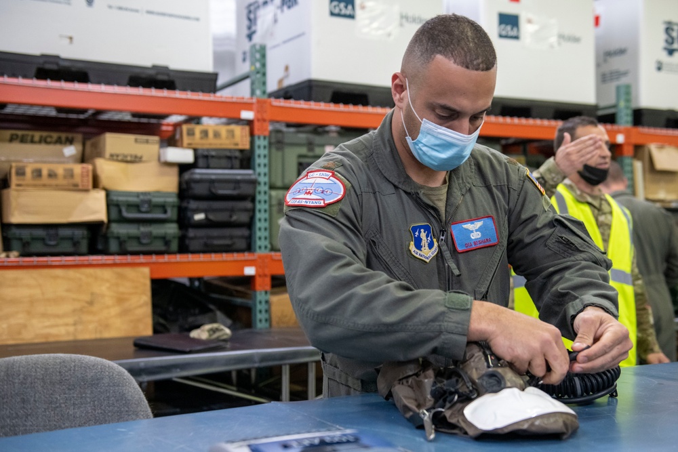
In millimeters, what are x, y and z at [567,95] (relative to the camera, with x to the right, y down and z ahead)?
(1574, -895, 4848)

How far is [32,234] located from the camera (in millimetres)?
3596

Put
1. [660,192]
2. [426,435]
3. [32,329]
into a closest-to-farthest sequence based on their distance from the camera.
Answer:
[426,435], [32,329], [660,192]

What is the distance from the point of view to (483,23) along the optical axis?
4492 mm

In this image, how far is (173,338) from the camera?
11.1 ft

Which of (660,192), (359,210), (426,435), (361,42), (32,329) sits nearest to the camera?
(426,435)

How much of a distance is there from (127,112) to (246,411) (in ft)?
9.04

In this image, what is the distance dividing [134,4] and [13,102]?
89 centimetres

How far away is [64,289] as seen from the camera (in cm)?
352

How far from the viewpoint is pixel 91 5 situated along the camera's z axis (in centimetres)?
373

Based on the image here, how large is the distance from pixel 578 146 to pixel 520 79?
5.71 ft

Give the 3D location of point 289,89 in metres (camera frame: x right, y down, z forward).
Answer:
(-0.30, -0.84, 4.33)

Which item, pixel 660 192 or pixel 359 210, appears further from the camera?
pixel 660 192

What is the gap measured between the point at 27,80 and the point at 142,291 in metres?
1.18

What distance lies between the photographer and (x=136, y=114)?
4.31 m

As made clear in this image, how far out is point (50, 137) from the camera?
158 inches

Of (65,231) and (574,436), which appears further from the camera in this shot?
(65,231)

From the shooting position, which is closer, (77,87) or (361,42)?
(77,87)

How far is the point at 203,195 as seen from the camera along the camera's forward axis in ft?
12.8

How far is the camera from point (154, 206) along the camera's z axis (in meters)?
3.84

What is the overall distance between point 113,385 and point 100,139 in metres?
2.57

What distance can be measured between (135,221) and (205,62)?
1.00m

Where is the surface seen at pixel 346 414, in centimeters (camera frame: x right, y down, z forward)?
(2, 36, 136)
